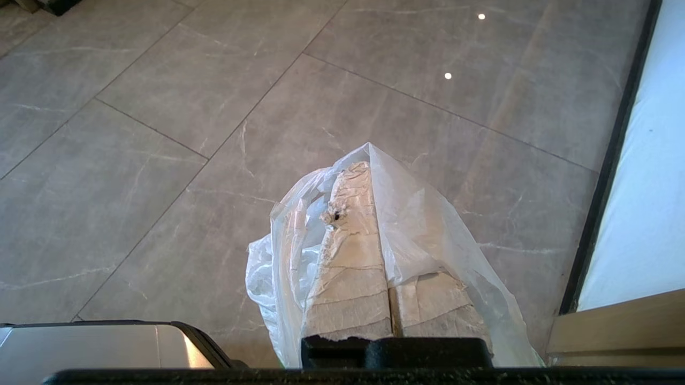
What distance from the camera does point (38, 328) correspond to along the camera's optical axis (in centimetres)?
42.3

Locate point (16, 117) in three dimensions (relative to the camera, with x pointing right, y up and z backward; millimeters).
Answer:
(-859, 203, -907)

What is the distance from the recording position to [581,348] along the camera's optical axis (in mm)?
542

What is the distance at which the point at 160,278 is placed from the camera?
2.313 feet

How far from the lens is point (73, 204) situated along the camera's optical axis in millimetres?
786

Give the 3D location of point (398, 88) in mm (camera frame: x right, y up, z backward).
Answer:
(147, 282, -921)

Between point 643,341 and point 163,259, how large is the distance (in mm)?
806

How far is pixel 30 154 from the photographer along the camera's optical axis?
2.800 feet

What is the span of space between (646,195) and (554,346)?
0.310 meters

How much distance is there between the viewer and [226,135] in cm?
86.6

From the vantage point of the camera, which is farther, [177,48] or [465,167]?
[177,48]

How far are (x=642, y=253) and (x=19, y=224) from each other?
3.949 feet

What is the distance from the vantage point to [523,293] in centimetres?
68.0

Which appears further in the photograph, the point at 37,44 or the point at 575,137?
the point at 37,44

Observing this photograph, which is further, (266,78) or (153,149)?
(266,78)

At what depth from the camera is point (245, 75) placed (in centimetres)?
95.6

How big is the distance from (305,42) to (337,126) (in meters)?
0.323
